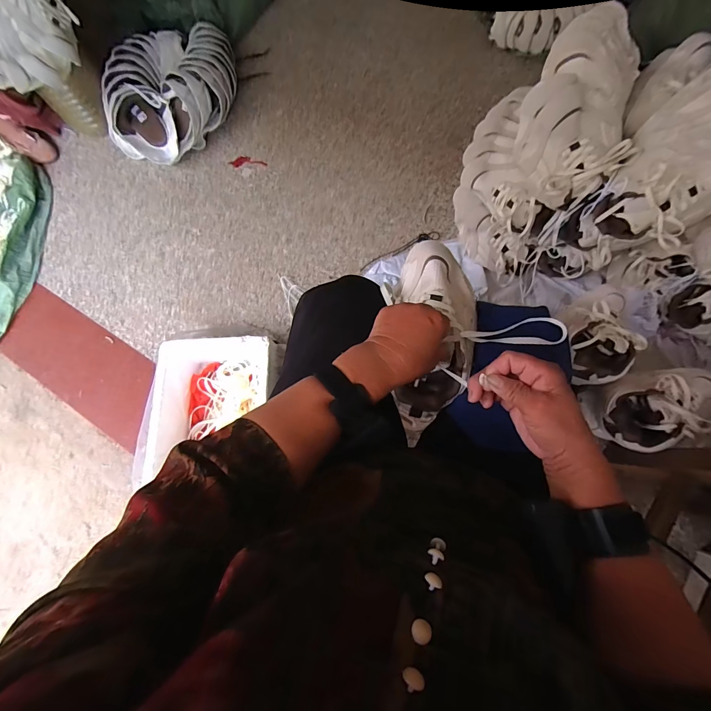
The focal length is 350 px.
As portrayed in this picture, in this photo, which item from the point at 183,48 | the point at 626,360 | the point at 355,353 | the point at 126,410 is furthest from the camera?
the point at 183,48

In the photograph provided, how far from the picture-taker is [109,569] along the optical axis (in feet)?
0.61

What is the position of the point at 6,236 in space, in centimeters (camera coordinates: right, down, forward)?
(-105.1, -35.9, 103.8)

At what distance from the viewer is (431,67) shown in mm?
1131

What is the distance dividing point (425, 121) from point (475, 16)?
42.6 cm

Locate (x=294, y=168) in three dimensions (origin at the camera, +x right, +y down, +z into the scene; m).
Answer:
(-0.189, -0.580, 1.068)

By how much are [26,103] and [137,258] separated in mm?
517

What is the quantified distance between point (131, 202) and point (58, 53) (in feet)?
1.15

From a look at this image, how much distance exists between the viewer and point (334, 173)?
105.1 centimetres

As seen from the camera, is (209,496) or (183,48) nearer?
(209,496)

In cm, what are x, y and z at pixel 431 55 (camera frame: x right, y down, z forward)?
(25.1, -99.2, 114.1)

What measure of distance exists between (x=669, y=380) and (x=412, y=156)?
87.0 centimetres

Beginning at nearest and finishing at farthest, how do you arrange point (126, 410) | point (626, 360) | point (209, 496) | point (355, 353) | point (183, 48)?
point (209, 496) → point (355, 353) → point (626, 360) → point (126, 410) → point (183, 48)

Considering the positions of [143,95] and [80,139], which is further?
[80,139]

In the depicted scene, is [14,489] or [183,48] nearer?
[14,489]

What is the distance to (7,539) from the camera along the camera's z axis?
2.980 ft

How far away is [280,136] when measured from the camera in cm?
110.2

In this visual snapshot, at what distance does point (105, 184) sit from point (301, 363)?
1.09 meters

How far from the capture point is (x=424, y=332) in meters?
0.35

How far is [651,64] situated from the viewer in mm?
667

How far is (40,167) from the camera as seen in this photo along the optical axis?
1.09 metres

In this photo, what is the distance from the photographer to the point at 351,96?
43.78 inches

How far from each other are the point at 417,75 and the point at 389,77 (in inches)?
3.72
